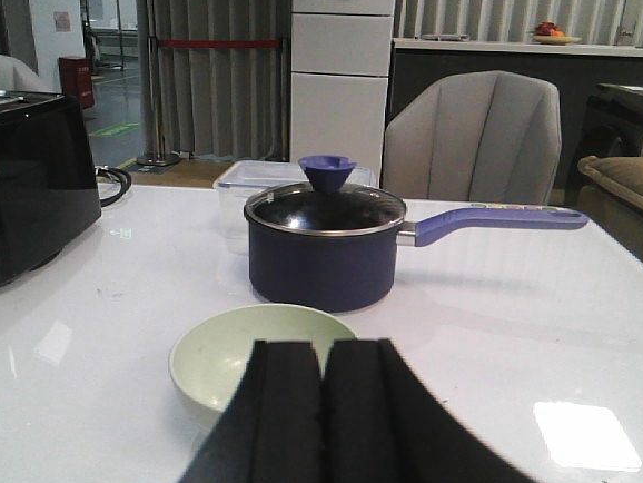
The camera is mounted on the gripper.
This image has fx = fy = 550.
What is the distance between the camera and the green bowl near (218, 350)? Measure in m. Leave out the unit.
0.430
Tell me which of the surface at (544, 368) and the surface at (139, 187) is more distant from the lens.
surface at (139, 187)
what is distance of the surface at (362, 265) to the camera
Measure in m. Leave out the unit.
0.535
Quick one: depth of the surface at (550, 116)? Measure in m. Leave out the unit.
1.392
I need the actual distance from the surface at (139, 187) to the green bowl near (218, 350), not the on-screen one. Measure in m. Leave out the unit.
0.569
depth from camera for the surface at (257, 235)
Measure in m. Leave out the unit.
0.544
